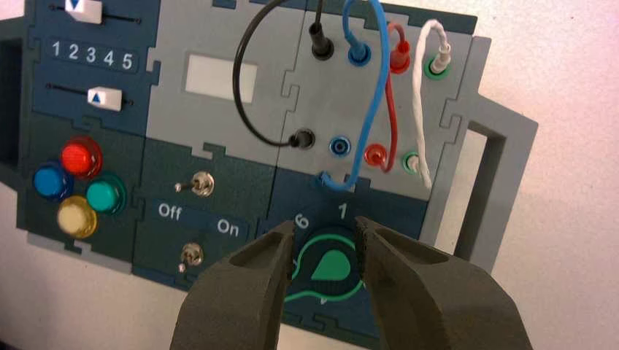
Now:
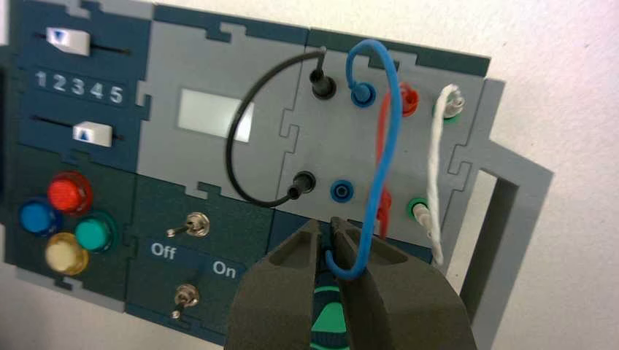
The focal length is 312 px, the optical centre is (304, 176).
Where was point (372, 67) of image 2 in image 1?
[367, 28]
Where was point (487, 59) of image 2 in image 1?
[474, 17]
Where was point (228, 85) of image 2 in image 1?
[232, 49]
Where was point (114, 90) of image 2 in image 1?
[126, 57]
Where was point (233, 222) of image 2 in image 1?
[236, 181]
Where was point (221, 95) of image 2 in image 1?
[227, 60]
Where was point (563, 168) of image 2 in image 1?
[552, 136]
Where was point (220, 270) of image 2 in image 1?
[224, 229]
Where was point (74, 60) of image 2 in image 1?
[87, 29]
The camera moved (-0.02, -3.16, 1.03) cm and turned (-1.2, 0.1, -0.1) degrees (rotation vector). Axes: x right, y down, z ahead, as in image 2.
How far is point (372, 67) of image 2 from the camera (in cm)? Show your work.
Same point in image 1: (367, 28)
Lens distortion: small
Corrected for the turn = (367, 28) rotated by (1.2, -0.1, 0.1) degrees = (367, 20)
Parallax in y = 20 - 67 = -47 px
Pixels from centre = 20 - 176 = -156 px
Depth = (focal length * move down - pixels from centre * move ahead) / parallax = (312 * (-3.16) - (-156) * 1.03) / (-47) = (-985.92 - (-160.68)) / (-47) = -825.24 / (-47) = 17.6 cm
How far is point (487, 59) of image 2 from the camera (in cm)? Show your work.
Same point in image 1: (474, 17)
Lens distortion: small
Corrected for the turn = (474, 17) rotated by (1.2, -0.1, 0.1) degrees = (475, 9)
Parallax in y = 9 - 59 = -50 px
Pixels from centre = 9 - 176 = -167 px
Depth = (focal length * move down - pixels from centre * move ahead) / parallax = (312 * (-3.16) - (-167) * 1.03) / (-50) = (-985.92 - (-172.01)) / (-50) = -813.91 / (-50) = 16.3 cm
